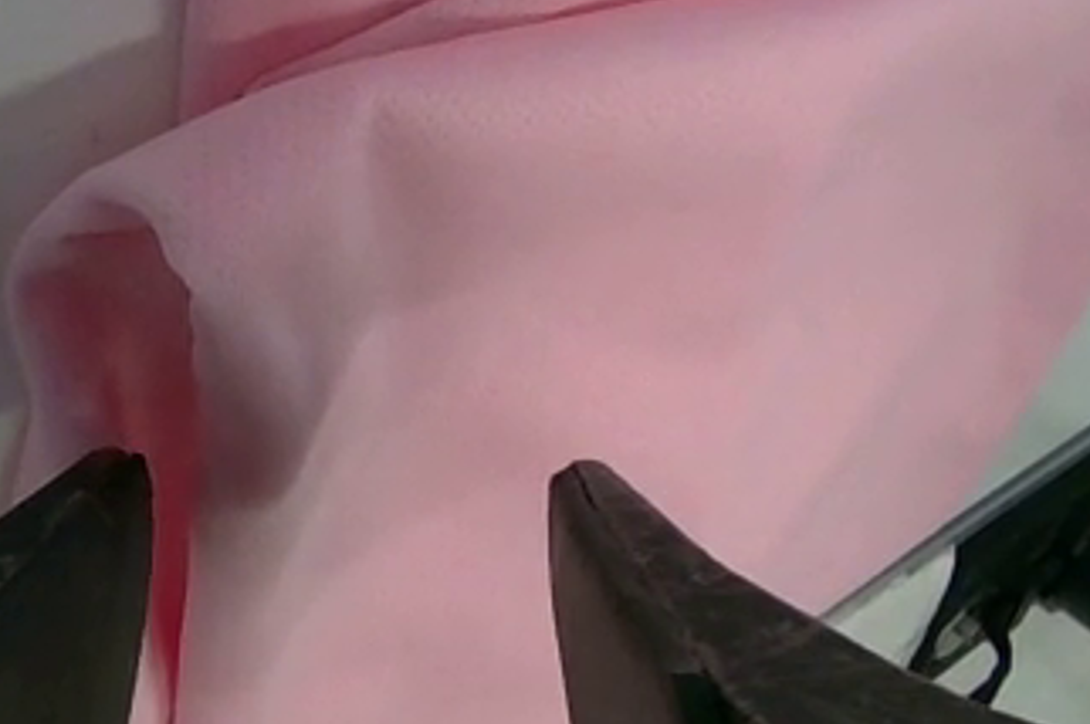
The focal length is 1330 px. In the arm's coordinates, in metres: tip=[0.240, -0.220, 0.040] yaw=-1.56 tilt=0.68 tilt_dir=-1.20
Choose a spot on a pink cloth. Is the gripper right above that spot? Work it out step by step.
Pink cloth: at (431, 343)
Where the gripper would land: (328, 443)
Error right in the picture ≈ 0.018 m
Error up in the picture ≈ 0.004 m
Picture right, in the arm's axes = (cos(yaw), sin(yaw)) = (cos(-1.56), sin(-1.56)) = (0.011, -1.000)
Picture up, in the arm's axes = (-sin(yaw), cos(yaw)) = (1.000, 0.011)
Move = error right × picture right + error up × picture up = 0.018 × (0.011, -1.000) + 0.004 × (1.000, 0.011) = (0.004, -0.018) m
Target = tip + move = (0.240, -0.220) + (0.004, -0.018) = (0.244, -0.238) m
Distance to move = √(0.004² + (-0.018)²) = 0.018 m
Lined up (within 0.02 m)? 0.018 < 0.02, so yes
